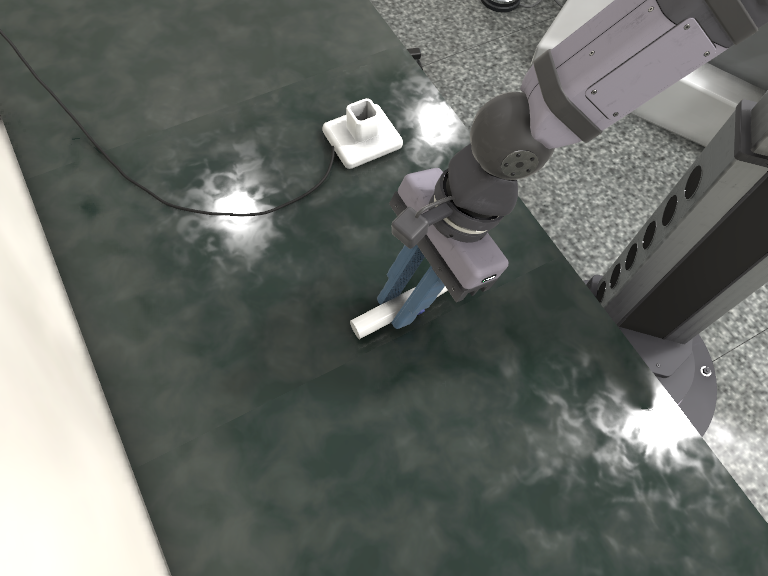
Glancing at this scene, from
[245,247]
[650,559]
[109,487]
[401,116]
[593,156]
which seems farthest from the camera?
[593,156]

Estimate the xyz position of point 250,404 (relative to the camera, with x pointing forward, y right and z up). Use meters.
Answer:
(0.695, -0.149, -0.130)

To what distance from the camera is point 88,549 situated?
43.7cm

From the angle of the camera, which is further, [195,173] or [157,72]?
[157,72]

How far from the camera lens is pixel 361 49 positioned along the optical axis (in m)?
0.948

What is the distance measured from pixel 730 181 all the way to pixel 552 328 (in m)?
0.435

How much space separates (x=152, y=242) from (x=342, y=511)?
0.404m

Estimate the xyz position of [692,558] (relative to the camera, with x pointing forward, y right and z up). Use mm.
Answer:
(647, 321, -282)

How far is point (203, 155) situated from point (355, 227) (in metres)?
0.235

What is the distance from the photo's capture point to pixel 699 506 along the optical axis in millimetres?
671

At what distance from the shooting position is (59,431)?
1.616 ft

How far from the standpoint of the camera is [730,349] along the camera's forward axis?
62.68 inches

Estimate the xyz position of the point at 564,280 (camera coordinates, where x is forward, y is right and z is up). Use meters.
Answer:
(0.787, 0.229, 0.009)

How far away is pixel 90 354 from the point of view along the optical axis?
71.1cm

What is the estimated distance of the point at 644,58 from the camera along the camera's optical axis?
42.6cm

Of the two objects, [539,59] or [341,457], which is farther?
[341,457]

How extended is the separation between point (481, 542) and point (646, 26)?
50.0 centimetres

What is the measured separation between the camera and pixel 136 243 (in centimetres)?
77.8

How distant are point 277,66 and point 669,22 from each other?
64.0 cm

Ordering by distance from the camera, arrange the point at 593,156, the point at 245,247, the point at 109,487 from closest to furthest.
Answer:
the point at 109,487 → the point at 245,247 → the point at 593,156

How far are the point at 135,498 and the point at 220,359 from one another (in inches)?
6.69

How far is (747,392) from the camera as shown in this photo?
5.060 ft

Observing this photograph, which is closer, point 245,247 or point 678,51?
point 678,51
